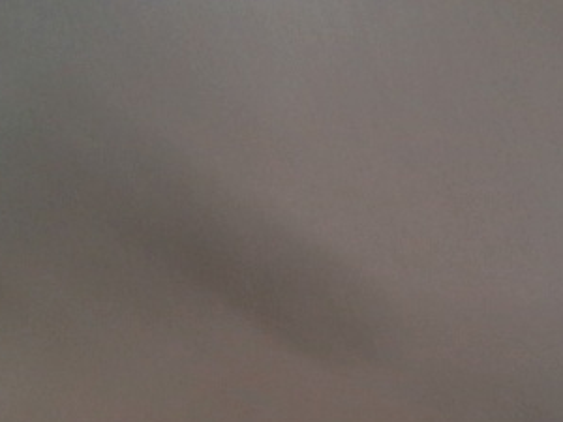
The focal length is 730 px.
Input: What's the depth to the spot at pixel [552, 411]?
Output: Estimated at 0.245 m.
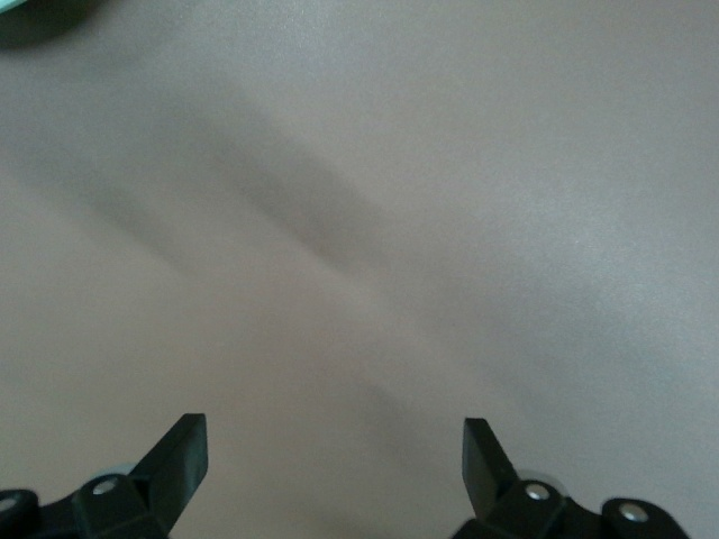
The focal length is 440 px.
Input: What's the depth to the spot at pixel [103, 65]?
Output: Estimated at 0.230 m.
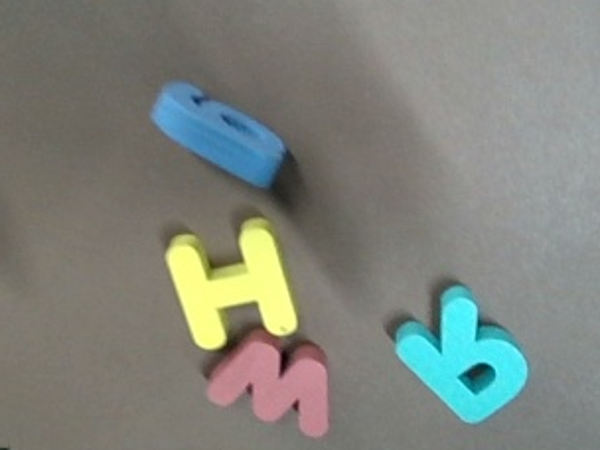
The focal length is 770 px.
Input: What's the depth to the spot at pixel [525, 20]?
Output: Estimated at 0.181 m.
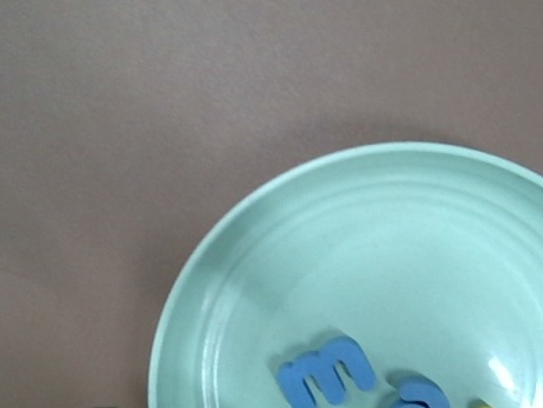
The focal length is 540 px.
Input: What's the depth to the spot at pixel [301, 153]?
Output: Estimated at 0.229 m.
